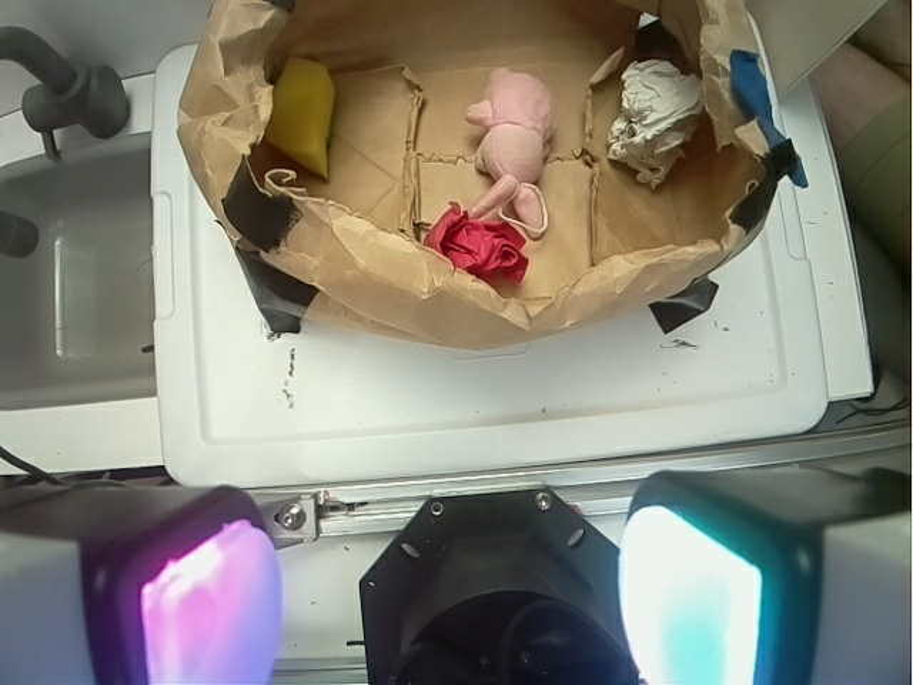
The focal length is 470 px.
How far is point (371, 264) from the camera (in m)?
0.161
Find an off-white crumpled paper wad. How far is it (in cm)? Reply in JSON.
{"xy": [655, 113], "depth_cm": 23.8}
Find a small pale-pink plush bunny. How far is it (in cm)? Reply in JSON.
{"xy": [512, 136], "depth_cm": 24.9}
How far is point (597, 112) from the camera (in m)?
0.278
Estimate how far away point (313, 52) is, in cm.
28.0
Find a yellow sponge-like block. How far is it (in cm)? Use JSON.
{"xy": [303, 97], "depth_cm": 26.2}
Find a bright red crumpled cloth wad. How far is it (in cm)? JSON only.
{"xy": [484, 243], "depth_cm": 23.7}
